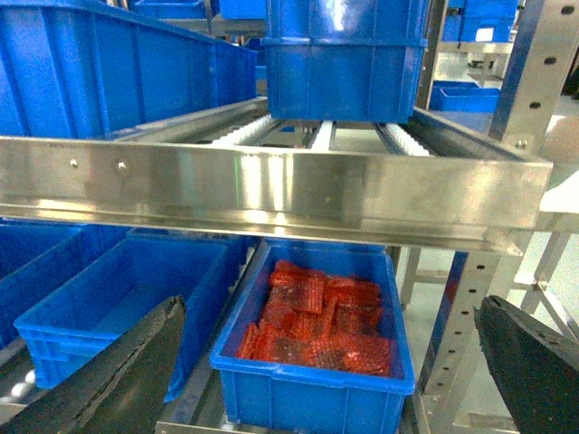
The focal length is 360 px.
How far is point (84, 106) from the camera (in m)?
0.43
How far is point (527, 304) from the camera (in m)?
1.36
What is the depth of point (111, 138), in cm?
43.6
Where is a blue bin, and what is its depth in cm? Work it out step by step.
Position in the image: (272, 395)
Endpoints: (222, 331), (407, 343)
Span in pixels = sqrt((407 - 222)^2 + (343 - 331)^2) = 185 px
True span ≈ 34.6 cm
Depth = focal length * true span / span in pixels = 360 * 34.6 / 185 = 67.3 cm
